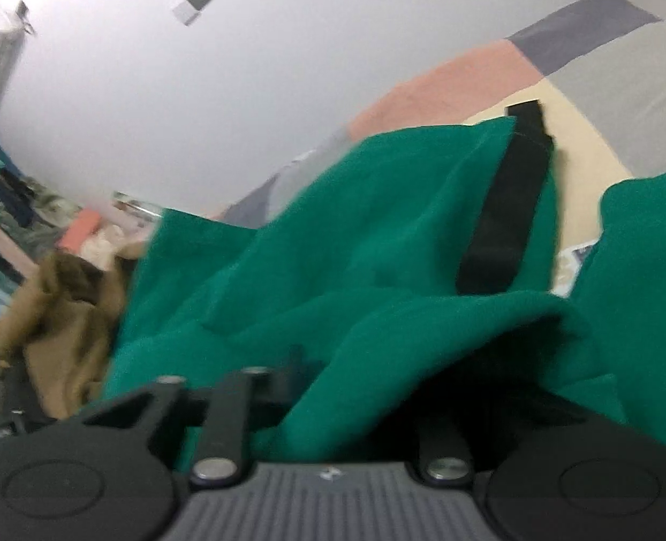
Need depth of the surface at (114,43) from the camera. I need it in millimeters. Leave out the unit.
1384
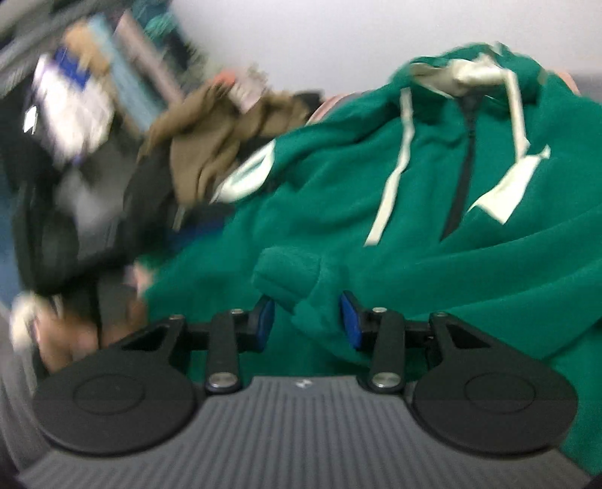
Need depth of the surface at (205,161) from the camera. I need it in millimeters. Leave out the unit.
597
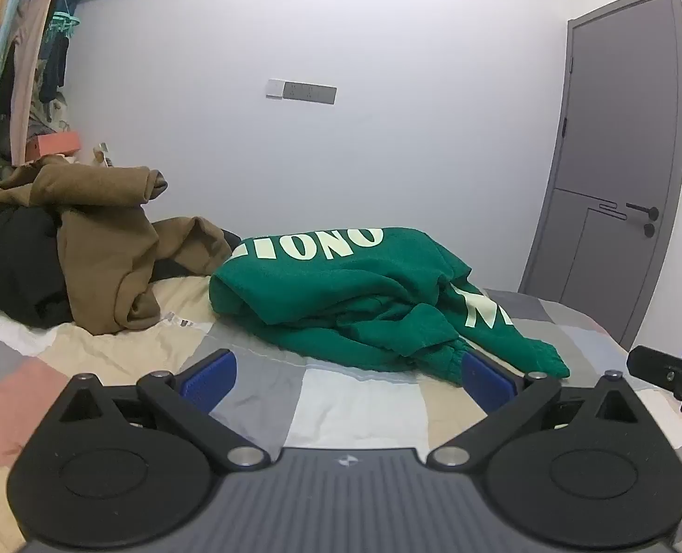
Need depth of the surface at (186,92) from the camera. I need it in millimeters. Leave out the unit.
1562
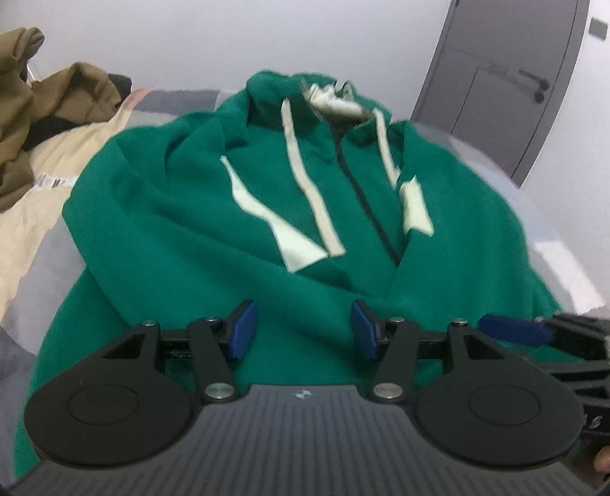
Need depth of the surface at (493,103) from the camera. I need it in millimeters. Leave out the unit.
1076
